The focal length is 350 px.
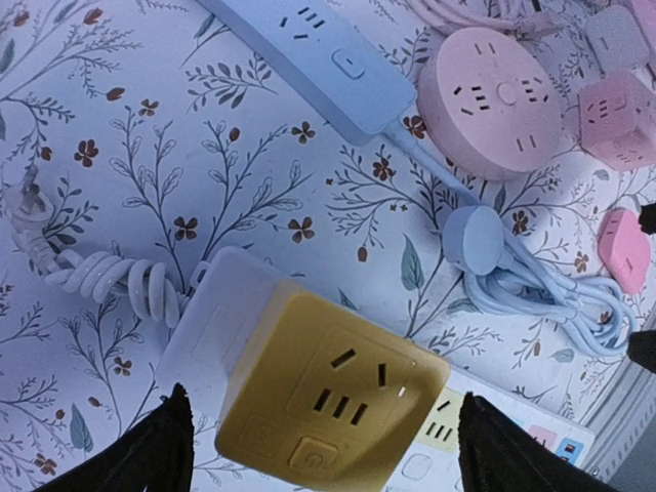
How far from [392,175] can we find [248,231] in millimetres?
87

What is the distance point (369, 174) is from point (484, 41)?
0.119 metres

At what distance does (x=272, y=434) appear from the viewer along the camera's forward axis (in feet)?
0.302

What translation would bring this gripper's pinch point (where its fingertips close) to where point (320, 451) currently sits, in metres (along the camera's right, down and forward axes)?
(-0.002, 0.012, -0.001)

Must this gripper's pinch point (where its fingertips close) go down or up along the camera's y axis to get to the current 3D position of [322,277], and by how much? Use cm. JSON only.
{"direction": "up", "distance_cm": 3.3}

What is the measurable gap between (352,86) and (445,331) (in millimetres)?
149

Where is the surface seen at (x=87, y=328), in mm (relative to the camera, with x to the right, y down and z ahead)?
(-134, 49, 162)

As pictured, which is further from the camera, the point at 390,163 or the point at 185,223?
the point at 390,163

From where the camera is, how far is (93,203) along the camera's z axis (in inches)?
6.57

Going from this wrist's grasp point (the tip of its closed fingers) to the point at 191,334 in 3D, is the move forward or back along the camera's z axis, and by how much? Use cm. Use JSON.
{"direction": "forward", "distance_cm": 5.1}

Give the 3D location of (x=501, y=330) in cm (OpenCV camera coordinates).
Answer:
(11.6, 5.8, 20.5)

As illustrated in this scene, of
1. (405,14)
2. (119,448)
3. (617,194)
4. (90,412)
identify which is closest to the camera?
(119,448)

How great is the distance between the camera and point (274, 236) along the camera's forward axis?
184 mm

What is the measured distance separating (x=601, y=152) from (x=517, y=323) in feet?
0.530

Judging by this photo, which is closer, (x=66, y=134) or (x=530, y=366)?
(x=66, y=134)

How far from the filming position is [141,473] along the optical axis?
0.201 feet

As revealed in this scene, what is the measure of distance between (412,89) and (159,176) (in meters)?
0.146

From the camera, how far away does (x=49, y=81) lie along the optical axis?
6.40 inches

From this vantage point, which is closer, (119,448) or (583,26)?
(119,448)

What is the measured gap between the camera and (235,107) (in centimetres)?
18.3

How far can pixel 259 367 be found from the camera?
0.093 meters

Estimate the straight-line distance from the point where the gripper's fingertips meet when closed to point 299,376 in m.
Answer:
0.015

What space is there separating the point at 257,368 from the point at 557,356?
0.233 metres

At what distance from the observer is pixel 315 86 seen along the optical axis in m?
0.166

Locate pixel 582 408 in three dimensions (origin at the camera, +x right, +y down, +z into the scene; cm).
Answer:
(21.9, 14.2, 21.8)

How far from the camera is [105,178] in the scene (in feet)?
0.553

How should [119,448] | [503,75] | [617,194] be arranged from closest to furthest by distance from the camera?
[119,448]
[503,75]
[617,194]
